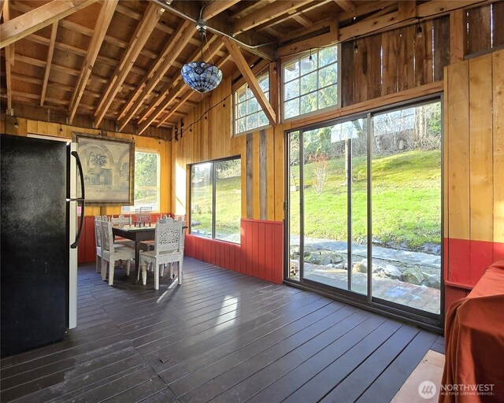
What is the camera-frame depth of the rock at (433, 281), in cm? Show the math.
Edge pixels: (424, 282), (440, 282)
True size parallel to the image plane ≈ 16.2 cm
Apparent size = 440 - 424 = 16 px
Focal length ≈ 260 px
Depth = focal length · true size / apparent size = 260 · 16.2 / 16 = 263.2 cm
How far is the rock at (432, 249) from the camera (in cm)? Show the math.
Edge pixels: (421, 247), (440, 250)
True size parallel to the image plane ≈ 20.0 cm
Apparent size = √((440 - 421)² + (250 - 247)²) = 19 px
Depth = focal length · true size / apparent size = 260 · 20.0 / 19 = 273.7 cm
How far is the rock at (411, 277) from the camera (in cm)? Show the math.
Edge pixels: (401, 276), (424, 276)
True size parallel to the image plane ≈ 24.9 cm
Apparent size = 424 - 401 = 23 px
Depth = focal length · true size / apparent size = 260 · 24.9 / 23 = 281.5 cm
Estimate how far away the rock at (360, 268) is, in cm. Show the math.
Edge pixels: (352, 268), (367, 268)
True size parallel to the image plane ≈ 18.0 cm
Apparent size = 367 - 352 = 15 px
Depth = focal length · true size / apparent size = 260 · 18.0 / 15 = 312.0 cm
